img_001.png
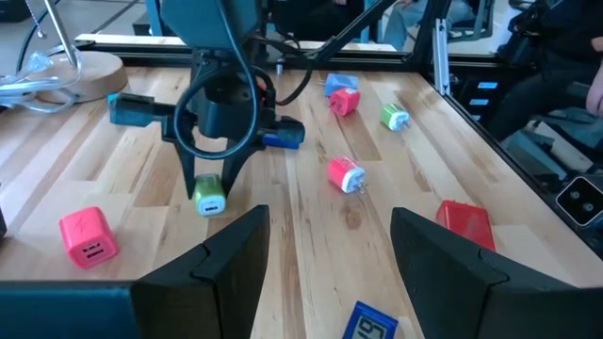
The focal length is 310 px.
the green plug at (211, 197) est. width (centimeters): 2.9
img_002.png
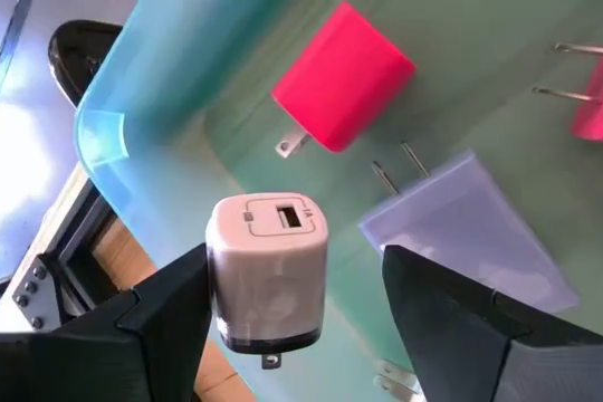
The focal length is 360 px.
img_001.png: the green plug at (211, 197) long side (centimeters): 4.4
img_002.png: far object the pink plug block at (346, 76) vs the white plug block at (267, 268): pink plug block
